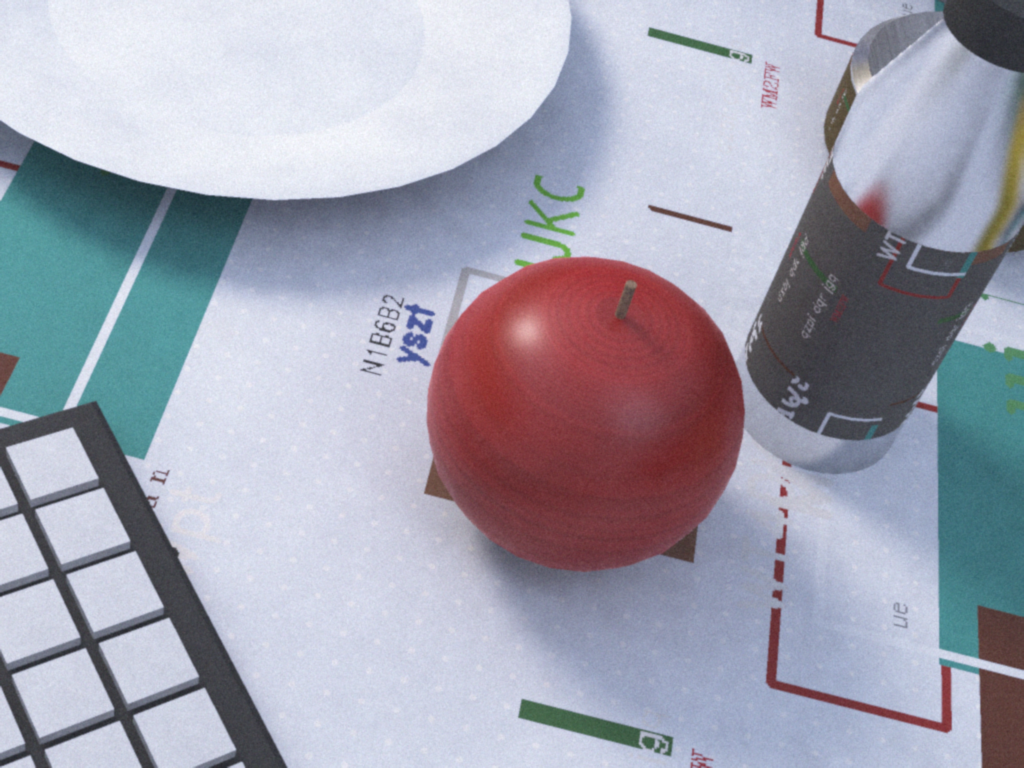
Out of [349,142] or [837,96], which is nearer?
[349,142]

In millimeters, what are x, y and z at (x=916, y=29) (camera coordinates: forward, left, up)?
(534, -130, 114)

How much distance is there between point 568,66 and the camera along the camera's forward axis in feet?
1.783

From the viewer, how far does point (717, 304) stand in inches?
19.09

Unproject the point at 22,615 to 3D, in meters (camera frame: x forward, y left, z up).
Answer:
(0.356, 0.105, -0.050)

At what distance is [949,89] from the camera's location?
36.7 centimetres

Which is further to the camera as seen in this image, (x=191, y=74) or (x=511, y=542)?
(x=191, y=74)

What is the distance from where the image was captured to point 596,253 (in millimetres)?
489

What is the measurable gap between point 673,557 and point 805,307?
0.071 m

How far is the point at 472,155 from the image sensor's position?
474mm

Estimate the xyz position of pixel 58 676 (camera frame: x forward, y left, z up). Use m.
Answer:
(0.349, 0.095, -0.061)

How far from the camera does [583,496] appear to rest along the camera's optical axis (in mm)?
367

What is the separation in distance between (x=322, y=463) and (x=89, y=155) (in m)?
0.107

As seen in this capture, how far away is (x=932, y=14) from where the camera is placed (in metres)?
0.541

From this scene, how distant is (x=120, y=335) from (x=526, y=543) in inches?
5.02

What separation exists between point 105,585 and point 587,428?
111 millimetres

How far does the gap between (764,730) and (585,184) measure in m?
0.187

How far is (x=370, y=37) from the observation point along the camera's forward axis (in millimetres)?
527

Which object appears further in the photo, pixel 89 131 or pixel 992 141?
pixel 89 131

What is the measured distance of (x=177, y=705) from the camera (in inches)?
13.77

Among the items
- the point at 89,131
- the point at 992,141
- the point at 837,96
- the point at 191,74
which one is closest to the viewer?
the point at 992,141

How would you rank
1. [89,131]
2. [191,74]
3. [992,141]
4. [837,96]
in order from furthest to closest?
[837,96], [191,74], [89,131], [992,141]

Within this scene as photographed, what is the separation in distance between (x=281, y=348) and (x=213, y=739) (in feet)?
0.415
